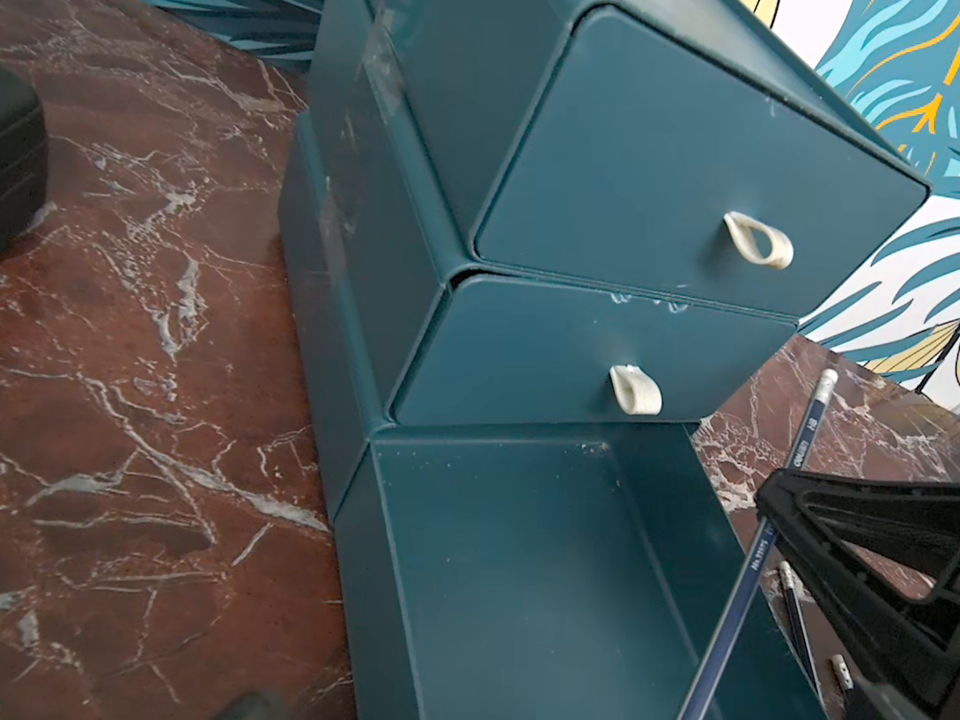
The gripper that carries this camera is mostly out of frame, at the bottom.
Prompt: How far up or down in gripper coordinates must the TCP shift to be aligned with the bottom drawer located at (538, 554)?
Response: Down: 126mm

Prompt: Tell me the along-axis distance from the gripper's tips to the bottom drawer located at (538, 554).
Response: 173mm

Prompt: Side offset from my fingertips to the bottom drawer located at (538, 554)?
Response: Left: 13mm

